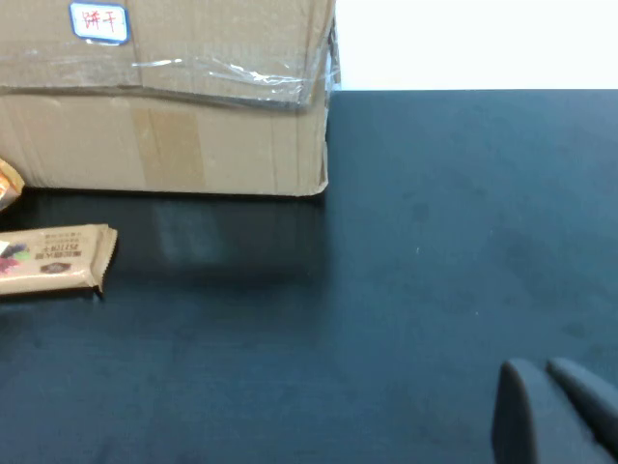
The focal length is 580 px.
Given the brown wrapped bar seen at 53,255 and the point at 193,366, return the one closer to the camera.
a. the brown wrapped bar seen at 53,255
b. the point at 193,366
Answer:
b
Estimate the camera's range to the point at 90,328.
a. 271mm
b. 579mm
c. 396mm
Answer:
c
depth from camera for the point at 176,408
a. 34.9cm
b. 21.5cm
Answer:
a
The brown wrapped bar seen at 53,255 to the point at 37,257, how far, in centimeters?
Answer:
1.1cm
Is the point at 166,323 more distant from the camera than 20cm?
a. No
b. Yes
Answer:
b
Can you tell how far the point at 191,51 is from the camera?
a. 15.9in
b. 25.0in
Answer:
a
